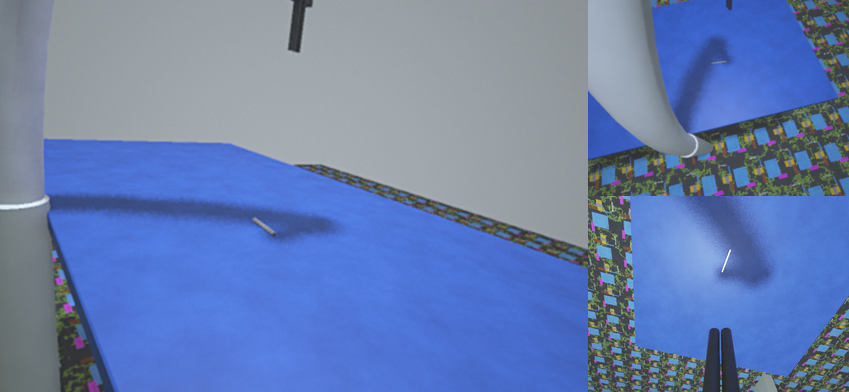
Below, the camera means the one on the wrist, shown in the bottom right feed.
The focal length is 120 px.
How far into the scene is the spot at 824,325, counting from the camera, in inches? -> 18
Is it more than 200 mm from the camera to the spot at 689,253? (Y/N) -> Y
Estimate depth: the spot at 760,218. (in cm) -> 32
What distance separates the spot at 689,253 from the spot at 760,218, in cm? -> 23
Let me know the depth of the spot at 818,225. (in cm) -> 32
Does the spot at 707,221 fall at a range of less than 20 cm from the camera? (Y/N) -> N
